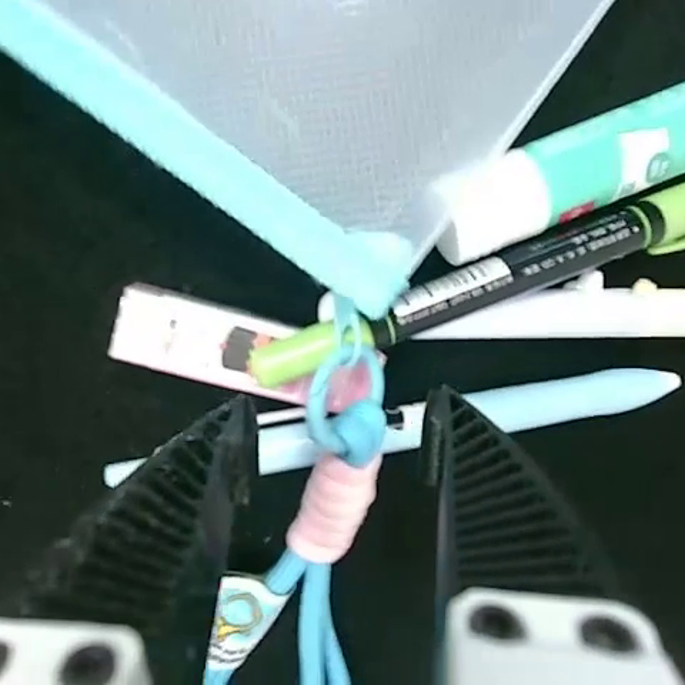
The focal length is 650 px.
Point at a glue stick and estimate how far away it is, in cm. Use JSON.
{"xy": [605, 144], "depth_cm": 14.7}
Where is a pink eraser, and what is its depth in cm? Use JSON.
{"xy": [184, 334], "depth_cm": 14.2}
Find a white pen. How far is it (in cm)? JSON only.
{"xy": [605, 313], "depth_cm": 16.2}
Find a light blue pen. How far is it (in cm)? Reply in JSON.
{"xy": [548, 401], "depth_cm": 16.7}
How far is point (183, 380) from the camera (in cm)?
15.9
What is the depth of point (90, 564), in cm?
8.8
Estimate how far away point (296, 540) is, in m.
0.155
